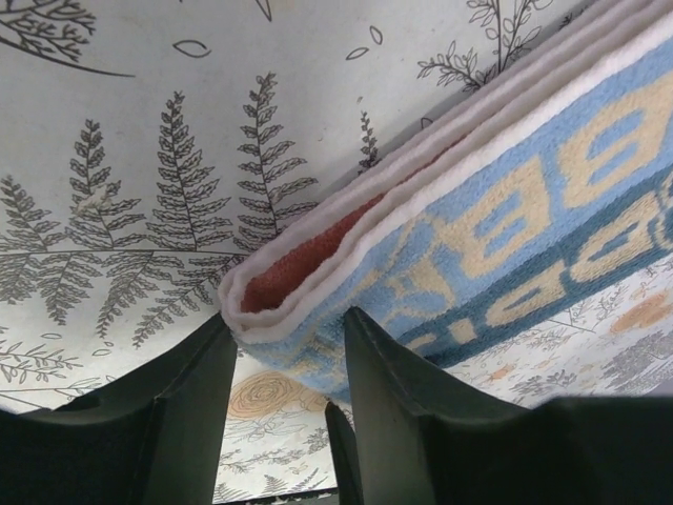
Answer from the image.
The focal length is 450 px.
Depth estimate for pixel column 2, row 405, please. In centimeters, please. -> 12.9 cm.
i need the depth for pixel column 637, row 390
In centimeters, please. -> 60.1 cm.
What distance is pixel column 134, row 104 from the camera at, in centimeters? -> 8.7 cm.
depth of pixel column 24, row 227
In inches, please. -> 3.7 in.
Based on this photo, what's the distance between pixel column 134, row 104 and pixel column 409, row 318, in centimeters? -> 11.5 cm.
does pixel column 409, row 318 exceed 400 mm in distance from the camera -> Nope.
